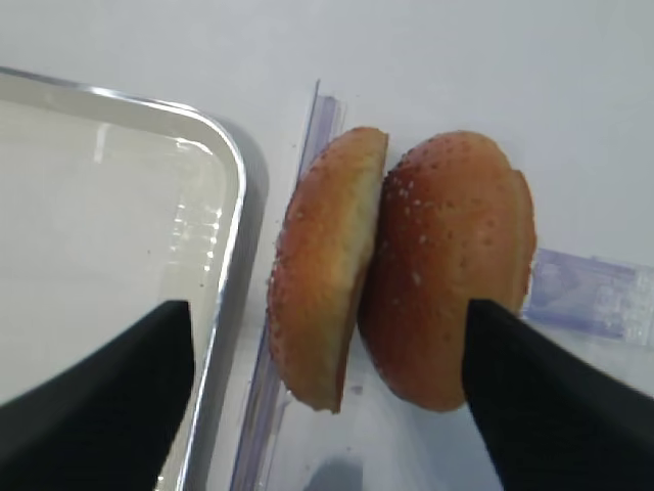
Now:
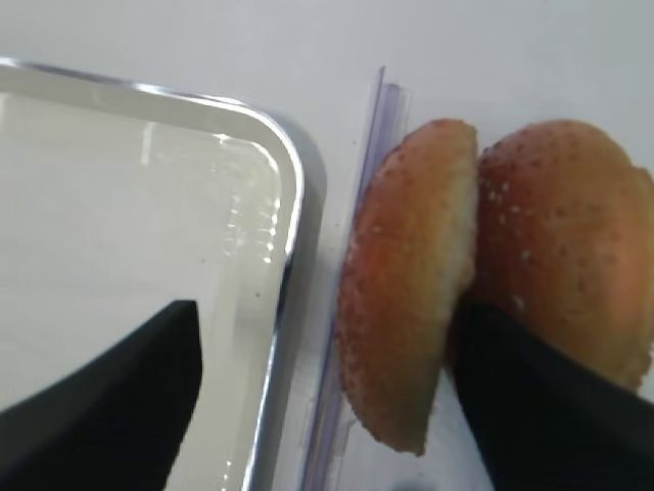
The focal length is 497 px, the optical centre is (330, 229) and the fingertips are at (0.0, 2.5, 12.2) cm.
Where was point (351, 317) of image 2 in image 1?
[277, 291]
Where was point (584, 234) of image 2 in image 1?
[466, 222]
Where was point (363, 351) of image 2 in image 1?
[285, 318]
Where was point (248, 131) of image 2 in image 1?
[197, 134]
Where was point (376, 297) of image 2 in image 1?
[296, 270]
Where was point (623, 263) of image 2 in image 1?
[496, 244]
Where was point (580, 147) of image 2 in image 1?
[470, 153]
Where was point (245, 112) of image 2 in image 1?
[194, 116]
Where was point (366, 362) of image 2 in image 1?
[287, 328]
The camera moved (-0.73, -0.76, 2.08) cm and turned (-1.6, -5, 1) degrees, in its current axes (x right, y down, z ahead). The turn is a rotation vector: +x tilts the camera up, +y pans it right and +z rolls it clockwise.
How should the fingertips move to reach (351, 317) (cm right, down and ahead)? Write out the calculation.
In image 1: (277, 291)
Lens distortion: small
Without the rotation = (277, 291) rotated by (1.6, 5, -1) degrees = (322, 277)
Parallax in y = 277 - 317 = -40 px
Pixels from centre = 277 - 229 = 48 px
Depth = (focal length * move down - pixels from centre * move ahead) / parallax = (497 * (-0.76) - 48 * 2.08) / (-40) = (-377.72 - 99.84) / (-40) = -477.56 / (-40) = 11.9 cm
Right of the camera = (x - centre x) * depth / focal length = (351 - 330) * 11.9 / 497 = 0.5 cm
Down from the camera = (y - centre y) * depth / focal length = (317 - 229) * 11.9 / 497 = 2.1 cm
Offset = (right, down, depth) - fingertips = (0.5, 2.1, 11.9) - (0.0, 2.5, 12.2) = (0.5, -0.4, -0.3) cm
Between the fingers? yes
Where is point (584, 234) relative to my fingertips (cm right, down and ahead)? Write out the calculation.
In image 1: (466, 222)
Lens distortion: small
Without the rotation = (466, 222) rotated by (1.6, 5, -1) degrees = (514, 205)
Parallax in x = 514 - 584 = -70 px
Pixels from centre = 514 - 330 = 184 px
Depth = (focal length * move right - pixels from centre * move ahead) / parallax = (497 * (-0.73) - 184 * 2.08) / (-70) = (-362.81 - 382.72) / (-70) = -745.53 / (-70) = 10.7 cm
Right of the camera = (x - centre x) * depth / focal length = (584 - 330) * 10.7 / 497 = 5.5 cm
Down from the camera = (y - centre y) * depth / focal length = (234 - 229) * 10.7 / 497 = 0.1 cm
Offset = (right, down, depth) - fingertips = (5.5, 0.1, 10.7) - (0.0, 2.5, 12.2) = (5.5, -2.4, -1.5) cm
Between the fingers? no
